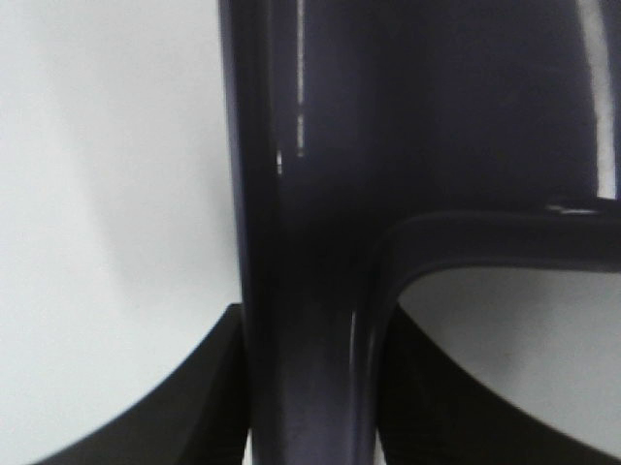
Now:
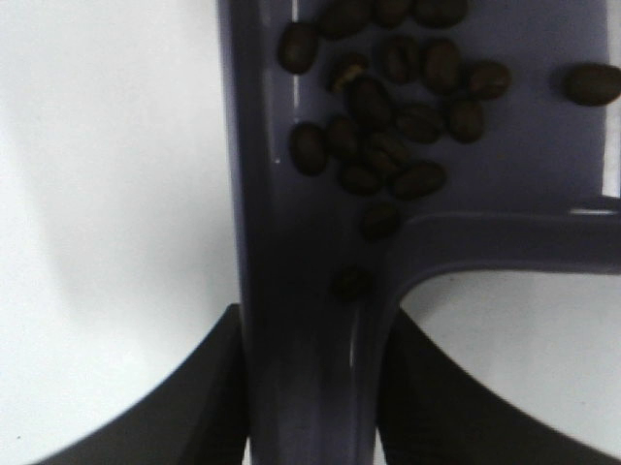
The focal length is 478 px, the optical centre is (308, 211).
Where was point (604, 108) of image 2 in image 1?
out of view
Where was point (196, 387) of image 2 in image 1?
on the gripper
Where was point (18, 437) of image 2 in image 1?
hidden
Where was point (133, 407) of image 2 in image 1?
on the gripper
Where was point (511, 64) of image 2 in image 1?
out of view
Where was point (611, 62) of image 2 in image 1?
out of view
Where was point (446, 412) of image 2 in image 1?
on the gripper
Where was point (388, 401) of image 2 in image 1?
on the gripper
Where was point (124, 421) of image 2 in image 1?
on the gripper
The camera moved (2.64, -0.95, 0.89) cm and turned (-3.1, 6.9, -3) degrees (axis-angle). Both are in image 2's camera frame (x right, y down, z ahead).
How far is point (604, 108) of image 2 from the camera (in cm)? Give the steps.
In image 1: out of view, so can't triangulate
Estimated depth ≈ 11.0 cm
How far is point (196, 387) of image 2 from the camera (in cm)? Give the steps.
In image 1: it moves with the camera, so can't triangulate
Estimated depth ≈ 7.9 cm
